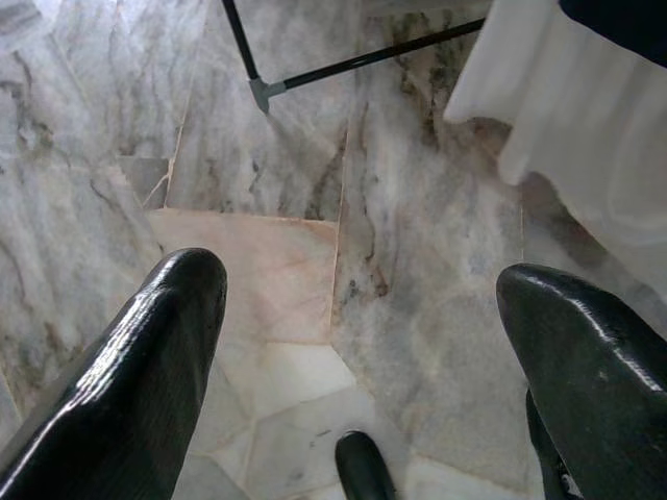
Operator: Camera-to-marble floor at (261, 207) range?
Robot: 73.2 centimeters
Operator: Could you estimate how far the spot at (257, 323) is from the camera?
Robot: 68.3 centimeters
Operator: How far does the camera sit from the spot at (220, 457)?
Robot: 63.8 centimeters
